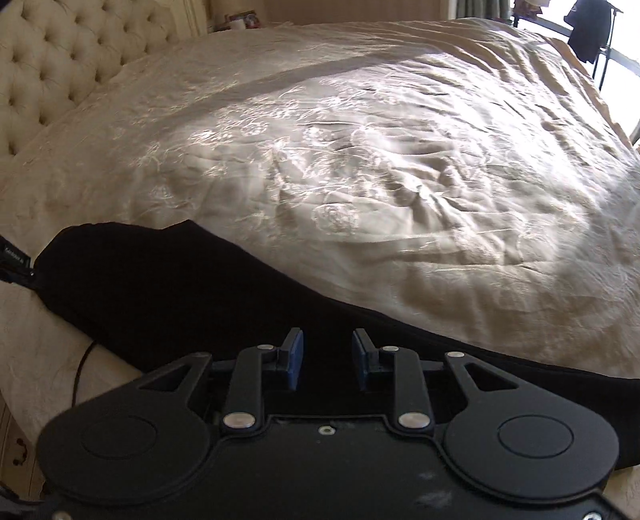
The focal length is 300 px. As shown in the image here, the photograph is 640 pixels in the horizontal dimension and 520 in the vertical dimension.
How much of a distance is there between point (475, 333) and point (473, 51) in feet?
3.18

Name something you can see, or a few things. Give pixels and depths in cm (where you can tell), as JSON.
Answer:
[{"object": "thin cable", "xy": [78, 373]}, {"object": "pants", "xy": [168, 287], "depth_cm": 28.2}, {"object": "tufted cream headboard", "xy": [60, 68]}, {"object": "window", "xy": [625, 33]}, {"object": "bedspread", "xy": [380, 179], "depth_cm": 36.8}]

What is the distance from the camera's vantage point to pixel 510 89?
1.931ft

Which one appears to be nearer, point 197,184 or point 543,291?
point 543,291

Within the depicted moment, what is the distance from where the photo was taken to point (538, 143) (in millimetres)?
421

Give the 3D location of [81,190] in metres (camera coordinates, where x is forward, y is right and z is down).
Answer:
(0.446, -0.519, -0.149)

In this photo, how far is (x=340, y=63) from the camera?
2.305 ft

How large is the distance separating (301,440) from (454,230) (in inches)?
11.88

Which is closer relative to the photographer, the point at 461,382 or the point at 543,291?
the point at 461,382

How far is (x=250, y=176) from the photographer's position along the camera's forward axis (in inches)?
15.30

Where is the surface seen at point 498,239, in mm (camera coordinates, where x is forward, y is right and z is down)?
(294, 188, -25)

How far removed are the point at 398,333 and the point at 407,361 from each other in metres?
0.16

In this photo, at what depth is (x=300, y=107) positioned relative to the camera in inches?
20.15

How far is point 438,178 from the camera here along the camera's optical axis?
14.56 inches

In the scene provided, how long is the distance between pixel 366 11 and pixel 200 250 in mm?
2111

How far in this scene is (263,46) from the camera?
895 millimetres

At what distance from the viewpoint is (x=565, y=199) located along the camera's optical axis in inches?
12.77
